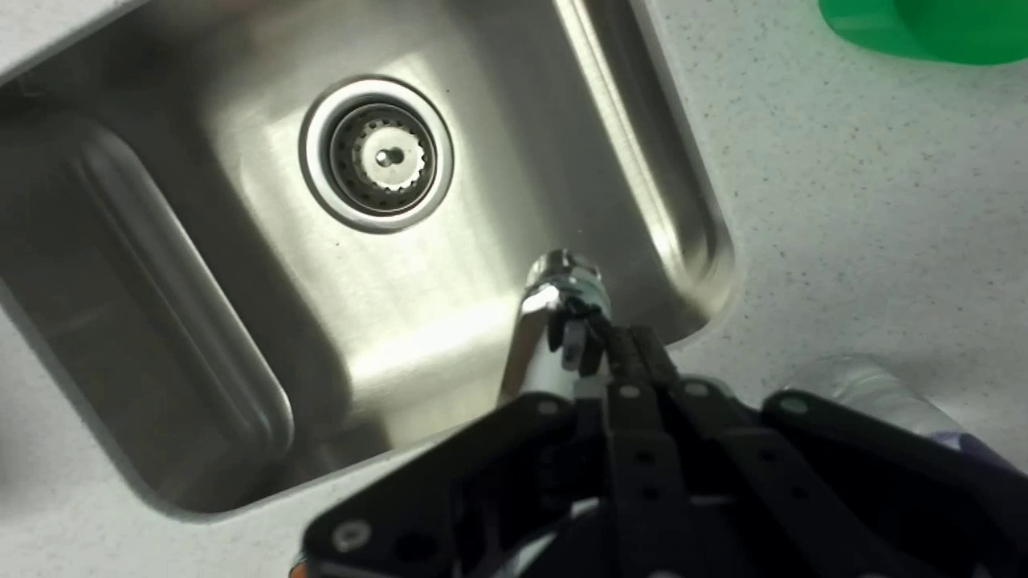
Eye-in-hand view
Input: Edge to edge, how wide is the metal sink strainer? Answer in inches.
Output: 4.5
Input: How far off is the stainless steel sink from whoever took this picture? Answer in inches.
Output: 18.7
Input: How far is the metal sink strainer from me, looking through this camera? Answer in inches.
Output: 18.3
